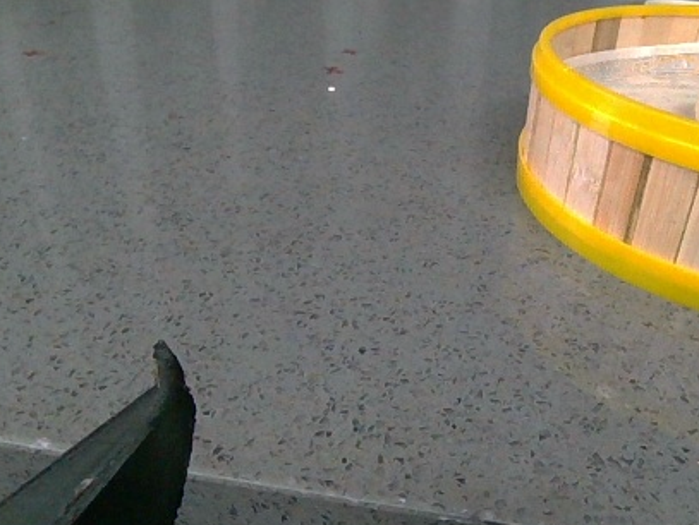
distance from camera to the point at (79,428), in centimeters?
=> 19.7 cm
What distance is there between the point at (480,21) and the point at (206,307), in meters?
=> 0.479 m
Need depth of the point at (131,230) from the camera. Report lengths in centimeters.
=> 28.7 cm
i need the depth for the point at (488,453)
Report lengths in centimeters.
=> 18.5 cm
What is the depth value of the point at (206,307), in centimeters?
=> 24.3 cm
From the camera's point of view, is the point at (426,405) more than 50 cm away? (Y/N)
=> N
